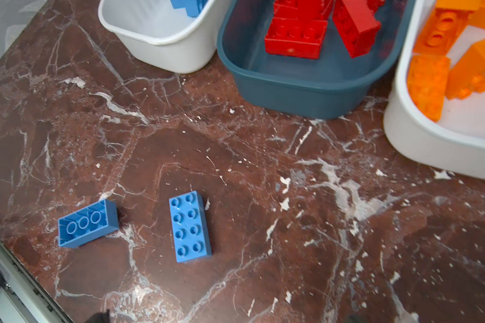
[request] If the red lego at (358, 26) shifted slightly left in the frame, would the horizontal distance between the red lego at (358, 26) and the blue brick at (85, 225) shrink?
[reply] Yes.
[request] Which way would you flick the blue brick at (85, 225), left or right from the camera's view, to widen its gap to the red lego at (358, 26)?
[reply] Left.
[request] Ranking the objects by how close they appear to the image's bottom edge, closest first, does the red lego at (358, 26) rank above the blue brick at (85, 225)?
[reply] No.
